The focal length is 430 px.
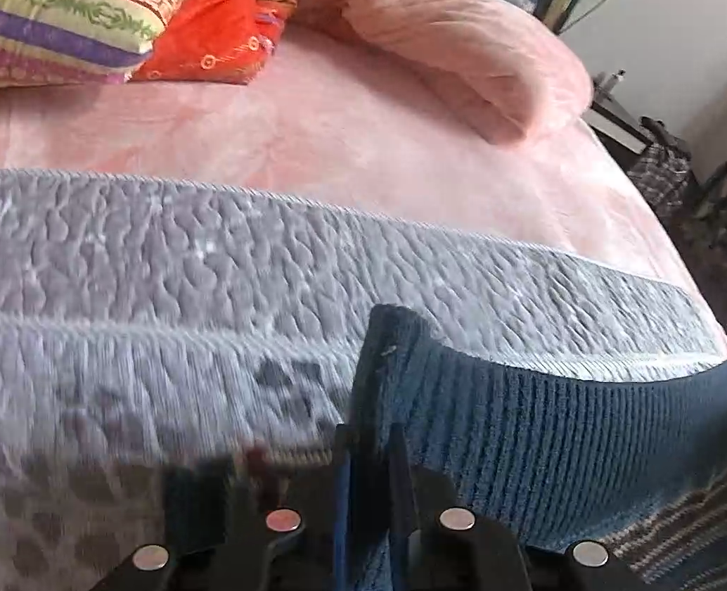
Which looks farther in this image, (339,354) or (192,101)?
(192,101)

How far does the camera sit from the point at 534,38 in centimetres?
56.1

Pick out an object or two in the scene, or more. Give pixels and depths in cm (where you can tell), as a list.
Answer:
- small knitted sweater (549, 450)
- grey quilted blanket (100, 283): 25.8 cm

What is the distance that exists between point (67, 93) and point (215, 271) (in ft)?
1.02

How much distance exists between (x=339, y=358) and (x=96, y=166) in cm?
27.1

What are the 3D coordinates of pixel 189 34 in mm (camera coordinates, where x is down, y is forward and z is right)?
(-295, 389, -193)

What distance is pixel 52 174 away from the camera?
291 millimetres

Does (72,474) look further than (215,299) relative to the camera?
No

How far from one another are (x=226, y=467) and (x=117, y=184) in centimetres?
25.0

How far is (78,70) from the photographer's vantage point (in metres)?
0.29

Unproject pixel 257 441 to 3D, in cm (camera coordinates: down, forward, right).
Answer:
(8.6, 24.1, -6.3)

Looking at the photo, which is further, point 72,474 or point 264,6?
point 264,6

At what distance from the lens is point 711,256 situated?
73.82 inches

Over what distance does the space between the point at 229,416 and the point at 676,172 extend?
2362mm

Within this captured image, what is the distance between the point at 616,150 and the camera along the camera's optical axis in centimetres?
149.6

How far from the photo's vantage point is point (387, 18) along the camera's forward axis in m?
0.55

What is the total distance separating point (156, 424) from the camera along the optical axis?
0.730 feet

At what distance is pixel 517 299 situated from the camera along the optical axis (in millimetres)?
416
